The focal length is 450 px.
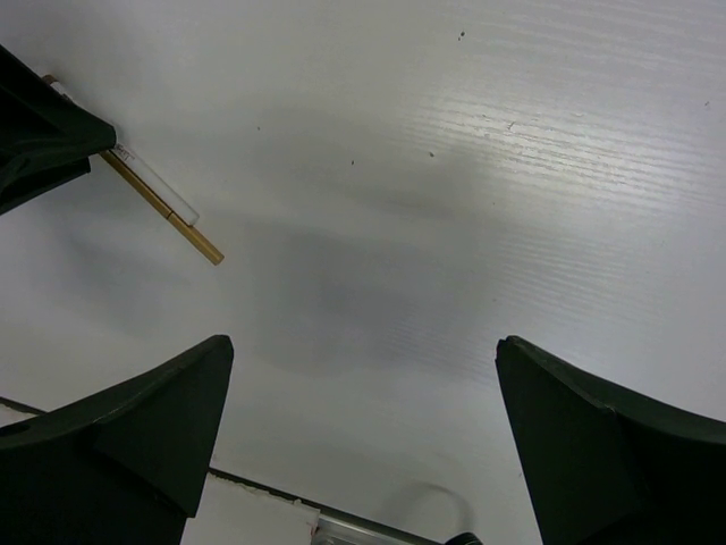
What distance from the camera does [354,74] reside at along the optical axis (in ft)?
0.754

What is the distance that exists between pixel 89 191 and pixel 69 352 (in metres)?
0.117

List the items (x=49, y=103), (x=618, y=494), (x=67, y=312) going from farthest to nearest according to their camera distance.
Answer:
(x=67, y=312), (x=49, y=103), (x=618, y=494)

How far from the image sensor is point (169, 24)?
0.241 m

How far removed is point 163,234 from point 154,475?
0.208 m

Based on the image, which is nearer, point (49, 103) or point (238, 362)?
point (49, 103)

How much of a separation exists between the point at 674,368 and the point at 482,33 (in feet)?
0.653

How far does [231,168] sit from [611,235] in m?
0.208

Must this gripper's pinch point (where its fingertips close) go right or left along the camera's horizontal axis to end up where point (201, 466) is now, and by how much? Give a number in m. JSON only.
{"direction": "left", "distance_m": 0.044}

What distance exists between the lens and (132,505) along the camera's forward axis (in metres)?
0.086

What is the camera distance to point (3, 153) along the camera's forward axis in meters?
0.174

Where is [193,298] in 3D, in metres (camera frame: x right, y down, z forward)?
(-0.112, 0.013, 0.280)

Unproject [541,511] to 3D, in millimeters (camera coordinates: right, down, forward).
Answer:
(43, 59, 112)

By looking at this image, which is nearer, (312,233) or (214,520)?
(312,233)

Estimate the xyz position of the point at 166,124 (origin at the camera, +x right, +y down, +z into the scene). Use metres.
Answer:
(-0.118, -0.089, 0.255)

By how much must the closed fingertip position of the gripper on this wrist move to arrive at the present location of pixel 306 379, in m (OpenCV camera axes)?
(-0.037, 0.042, 0.130)

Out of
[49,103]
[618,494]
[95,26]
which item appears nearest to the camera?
[618,494]

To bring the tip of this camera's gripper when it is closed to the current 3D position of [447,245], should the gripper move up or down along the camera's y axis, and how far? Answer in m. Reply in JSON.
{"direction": "up", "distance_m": 0.039}

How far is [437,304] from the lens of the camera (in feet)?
0.824

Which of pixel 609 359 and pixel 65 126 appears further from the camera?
pixel 609 359

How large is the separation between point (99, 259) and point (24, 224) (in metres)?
0.058

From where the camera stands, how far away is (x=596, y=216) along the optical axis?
224 millimetres

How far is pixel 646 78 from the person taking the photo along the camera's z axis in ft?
0.675

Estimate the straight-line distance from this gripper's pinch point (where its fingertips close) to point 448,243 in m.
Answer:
0.111

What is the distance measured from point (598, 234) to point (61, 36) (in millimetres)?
318

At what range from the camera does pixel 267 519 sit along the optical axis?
307mm

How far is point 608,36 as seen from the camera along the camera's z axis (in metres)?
0.204
